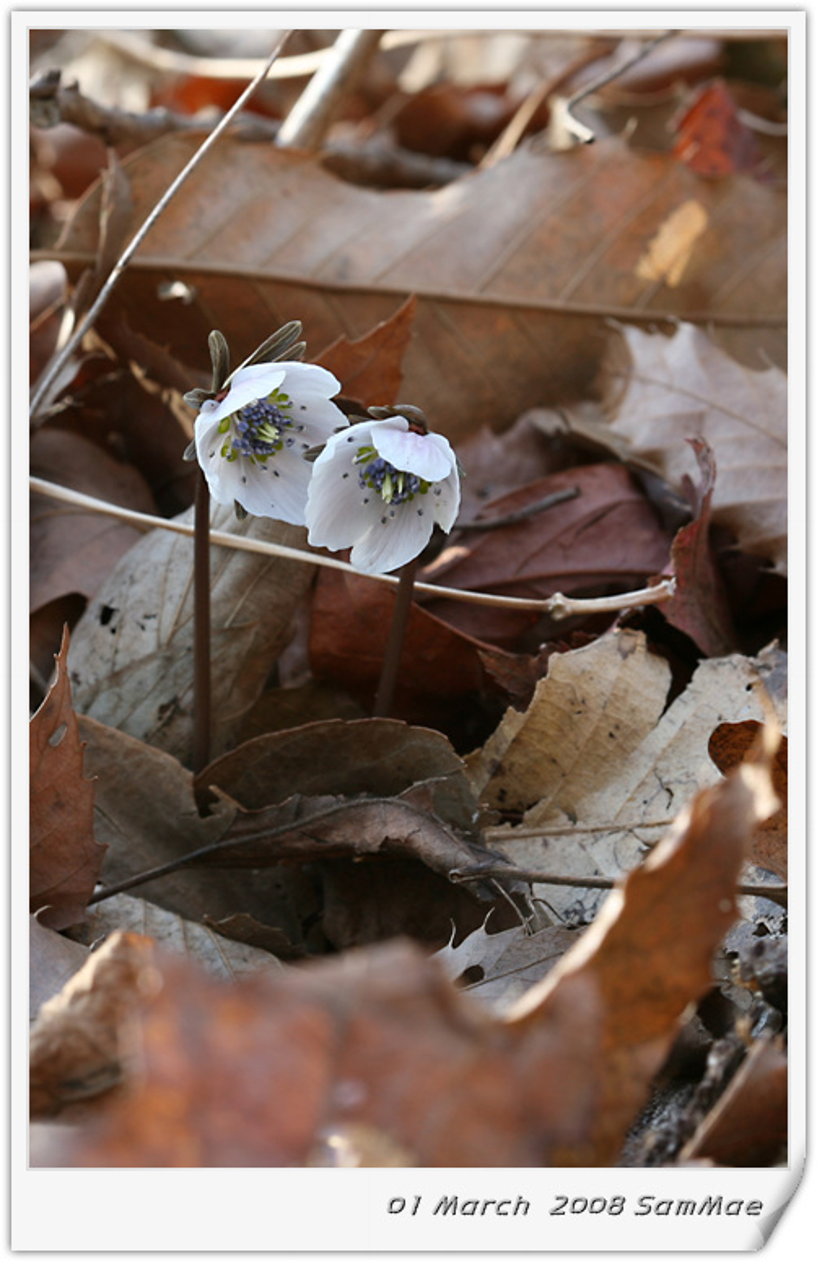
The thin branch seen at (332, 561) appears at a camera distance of 11.1 inches.
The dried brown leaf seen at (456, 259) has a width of 1.9 inches.
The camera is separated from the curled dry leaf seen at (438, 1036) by 7.3 inches.
